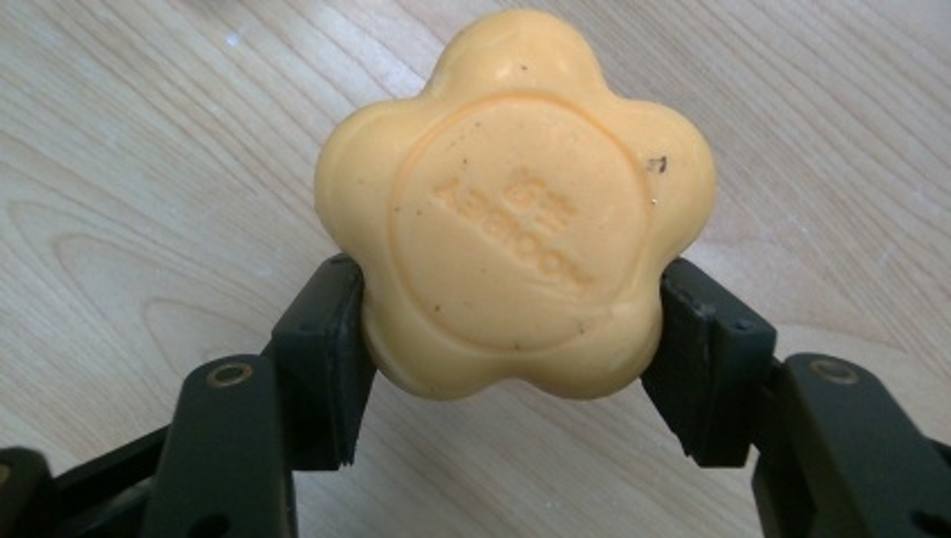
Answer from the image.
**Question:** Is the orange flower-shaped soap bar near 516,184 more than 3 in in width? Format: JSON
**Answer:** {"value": false}

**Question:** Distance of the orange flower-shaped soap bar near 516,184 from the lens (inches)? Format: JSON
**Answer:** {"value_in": 2.6}

